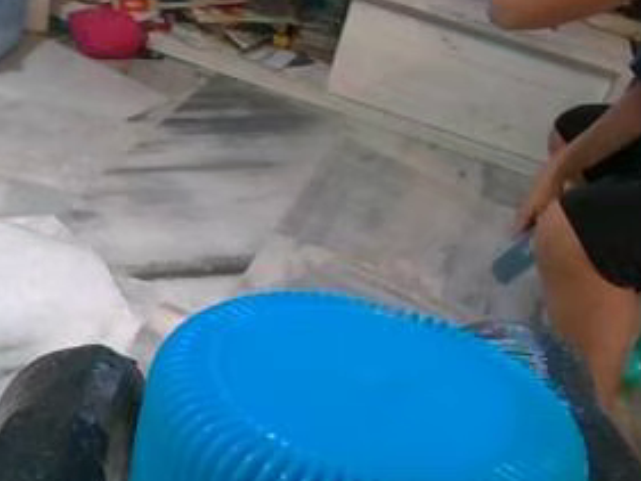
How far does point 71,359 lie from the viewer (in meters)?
0.092

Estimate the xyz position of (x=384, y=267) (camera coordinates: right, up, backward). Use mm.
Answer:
(100, -47, -1553)

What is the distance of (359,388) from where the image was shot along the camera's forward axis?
6.5 cm

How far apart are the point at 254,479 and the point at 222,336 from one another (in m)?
0.015

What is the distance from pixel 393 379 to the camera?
66mm

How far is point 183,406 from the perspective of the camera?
61 mm

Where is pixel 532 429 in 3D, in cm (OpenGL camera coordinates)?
(1.4, -1.3, -6.5)

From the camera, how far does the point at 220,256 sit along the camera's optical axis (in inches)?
57.19

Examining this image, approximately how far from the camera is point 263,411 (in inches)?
2.40

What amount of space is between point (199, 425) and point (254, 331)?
0.012 metres

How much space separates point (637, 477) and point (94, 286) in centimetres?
127.9

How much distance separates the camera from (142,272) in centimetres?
136.5

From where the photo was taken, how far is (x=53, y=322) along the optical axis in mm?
1218

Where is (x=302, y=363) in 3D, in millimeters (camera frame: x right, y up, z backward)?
(-1, -9, -67)

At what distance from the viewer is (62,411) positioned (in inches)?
2.95
